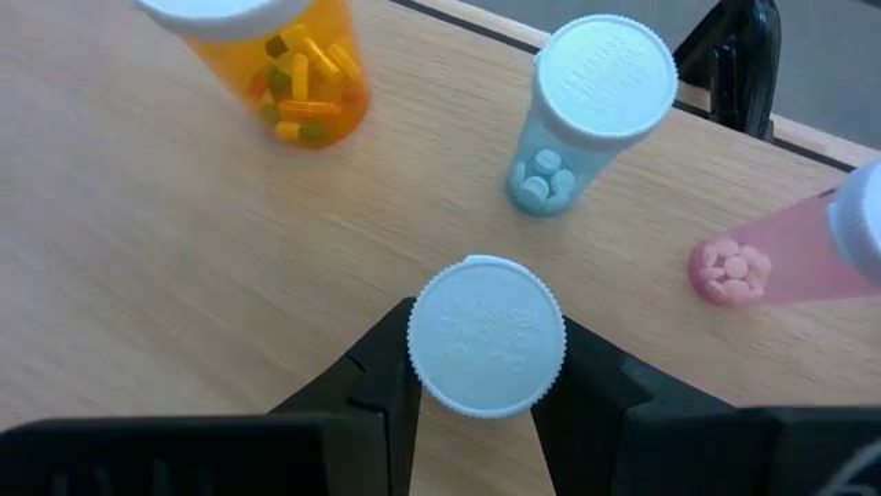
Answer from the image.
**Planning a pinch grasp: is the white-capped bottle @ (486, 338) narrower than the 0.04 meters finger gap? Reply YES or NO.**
YES

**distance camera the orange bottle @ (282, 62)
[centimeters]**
10.5 centimeters

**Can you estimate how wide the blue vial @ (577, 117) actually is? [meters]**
0.023 meters

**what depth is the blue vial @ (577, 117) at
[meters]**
0.083 meters

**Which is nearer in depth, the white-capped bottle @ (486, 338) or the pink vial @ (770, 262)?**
the white-capped bottle

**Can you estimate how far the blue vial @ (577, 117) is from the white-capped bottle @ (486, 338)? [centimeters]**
4.4 centimeters

